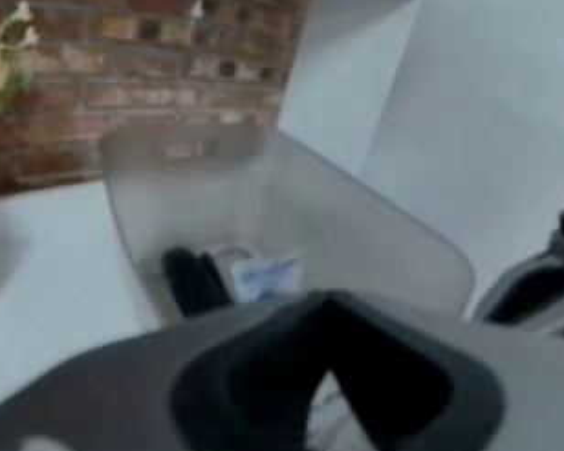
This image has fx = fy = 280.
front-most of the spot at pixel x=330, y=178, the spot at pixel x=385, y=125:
The spot at pixel x=330, y=178.
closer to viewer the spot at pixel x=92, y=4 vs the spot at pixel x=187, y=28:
The spot at pixel x=92, y=4.
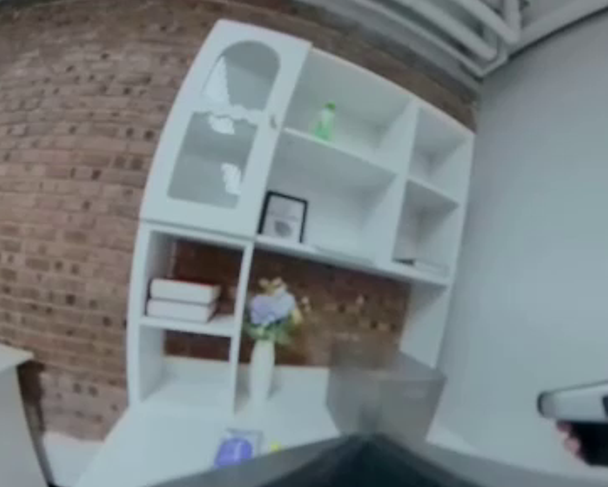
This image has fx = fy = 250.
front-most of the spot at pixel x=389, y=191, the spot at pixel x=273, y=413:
The spot at pixel x=273, y=413.
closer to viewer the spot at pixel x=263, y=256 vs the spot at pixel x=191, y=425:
The spot at pixel x=191, y=425.
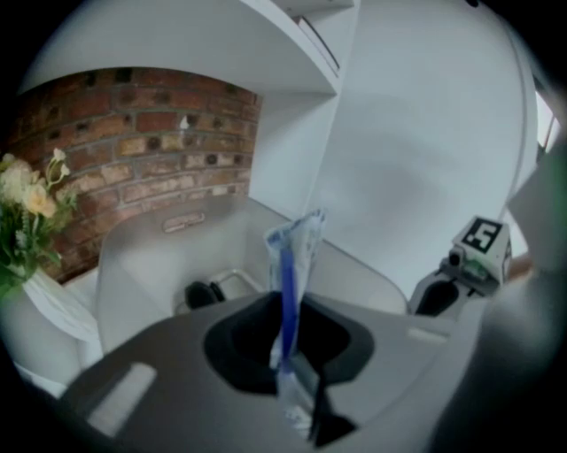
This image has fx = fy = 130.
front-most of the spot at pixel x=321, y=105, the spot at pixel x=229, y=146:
The spot at pixel x=321, y=105.
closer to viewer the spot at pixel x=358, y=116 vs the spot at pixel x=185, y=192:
The spot at pixel x=358, y=116.
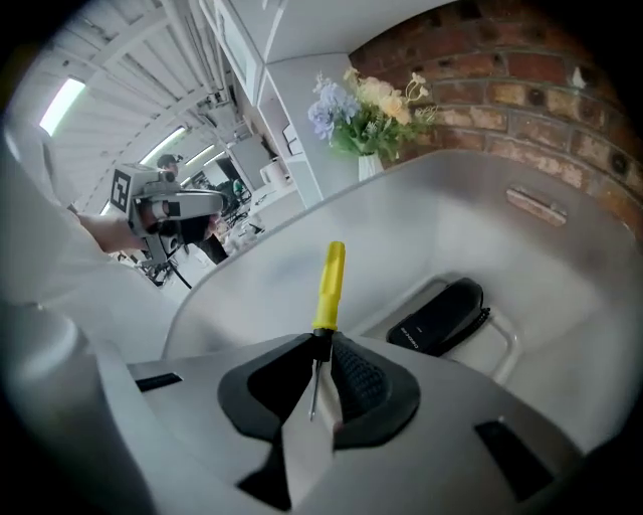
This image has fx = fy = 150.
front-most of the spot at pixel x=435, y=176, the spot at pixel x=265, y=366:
The spot at pixel x=265, y=366.
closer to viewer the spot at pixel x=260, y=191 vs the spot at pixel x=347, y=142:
The spot at pixel x=347, y=142.
